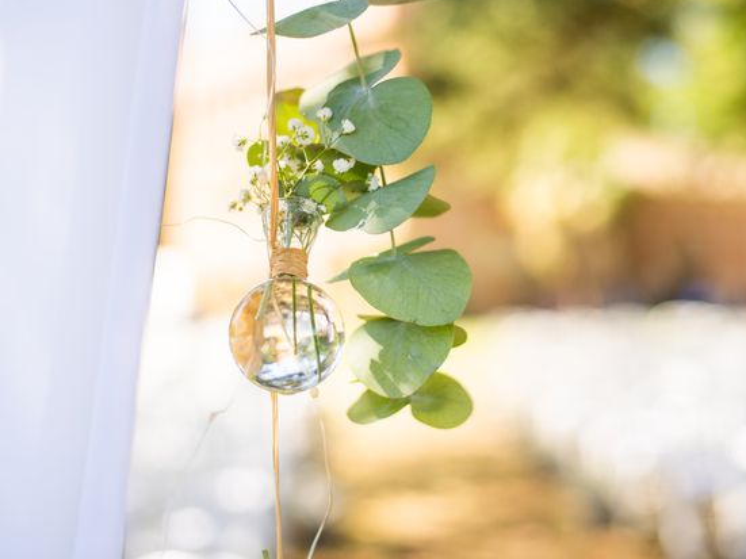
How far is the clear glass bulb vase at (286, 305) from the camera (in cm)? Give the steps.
Opposite edges: (318, 208), (248, 380)
Real size ≈ 13.9 cm
Size in pixels = √((318 − 248)² + (380 − 208)²) = 186 px
Focal length ≈ 980 px
Distance = focal length × real size / size in pixels = 980 × 13.9 / 186 = 73.2 cm
